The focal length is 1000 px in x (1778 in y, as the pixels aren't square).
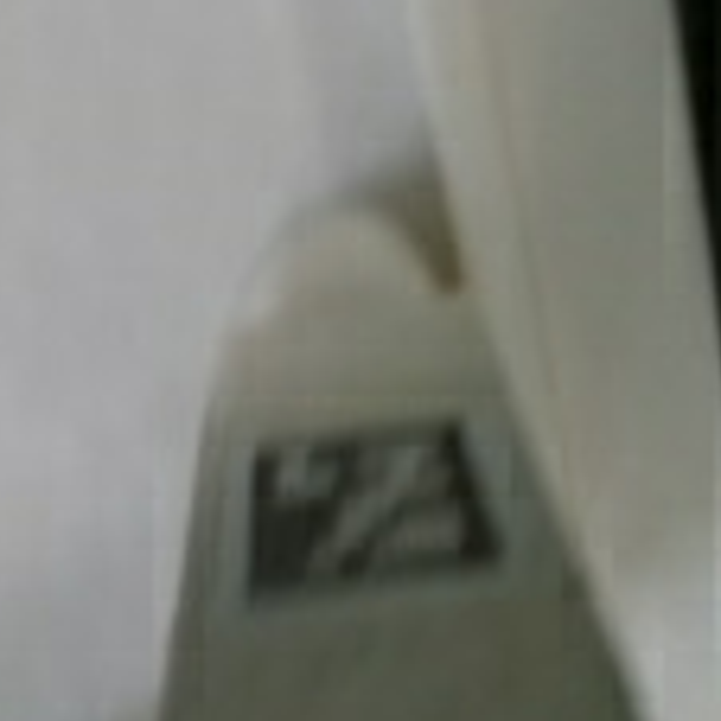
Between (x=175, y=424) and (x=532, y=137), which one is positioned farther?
(x=175, y=424)

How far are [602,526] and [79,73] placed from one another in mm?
77

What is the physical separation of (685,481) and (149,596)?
7.7cm

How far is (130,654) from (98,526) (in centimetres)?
1.2

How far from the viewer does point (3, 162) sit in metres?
0.138

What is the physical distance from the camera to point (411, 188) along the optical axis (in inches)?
5.59

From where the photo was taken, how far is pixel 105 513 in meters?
0.148

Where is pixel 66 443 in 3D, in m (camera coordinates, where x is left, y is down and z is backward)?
(0.042, 0.007, -0.146)

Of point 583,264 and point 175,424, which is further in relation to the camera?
point 175,424

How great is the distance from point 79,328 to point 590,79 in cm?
7.3

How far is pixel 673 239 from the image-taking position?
12.1cm

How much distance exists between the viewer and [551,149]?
11.8 centimetres

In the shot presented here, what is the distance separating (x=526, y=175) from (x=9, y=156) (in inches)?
2.76

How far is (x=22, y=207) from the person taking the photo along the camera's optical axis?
5.49 inches

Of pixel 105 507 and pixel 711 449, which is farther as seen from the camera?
pixel 105 507

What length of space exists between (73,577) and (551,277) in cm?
7.5

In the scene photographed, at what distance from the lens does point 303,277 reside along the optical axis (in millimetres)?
140

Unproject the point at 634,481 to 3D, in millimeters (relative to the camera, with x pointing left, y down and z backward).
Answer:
(-34, 9, -126)

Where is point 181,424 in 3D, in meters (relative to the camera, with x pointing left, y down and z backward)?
(0.026, 0.005, -0.146)

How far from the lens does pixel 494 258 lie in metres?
0.120

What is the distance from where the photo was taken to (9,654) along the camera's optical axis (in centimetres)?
15.1
